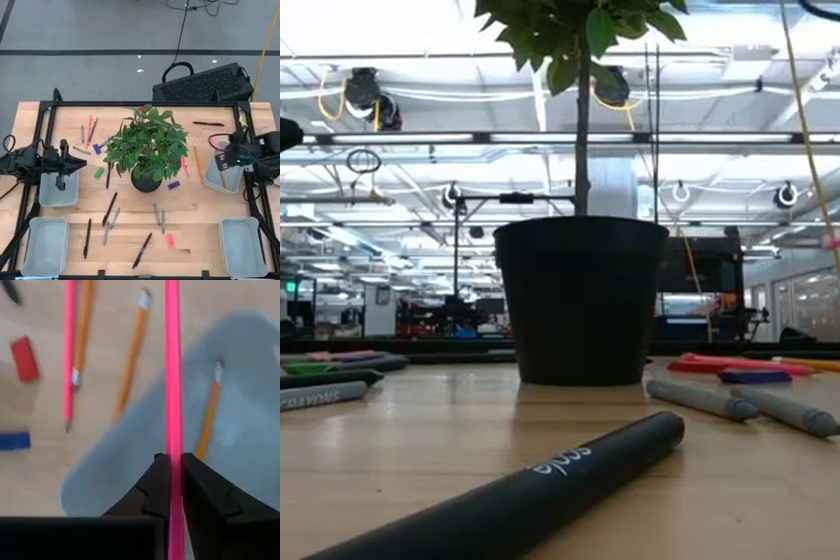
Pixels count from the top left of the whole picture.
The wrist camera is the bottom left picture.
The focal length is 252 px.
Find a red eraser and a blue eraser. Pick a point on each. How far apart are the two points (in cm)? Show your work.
Red eraser: pixel (24, 359), depth ≈ 27.2 cm
Blue eraser: pixel (8, 442), depth ≈ 27.5 cm
Difference in the image plane ≈ 9.2 cm
Depth difference = 27.5 - 27.2 = 0.3 cm
Distance = sqrt(difference in the image plane^2 + depth difference^2) = sqrt(9.2^2 + 0.3^2) = 9.2 cm
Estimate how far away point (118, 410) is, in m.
0.26
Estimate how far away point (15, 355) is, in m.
0.28
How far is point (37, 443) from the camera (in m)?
0.27
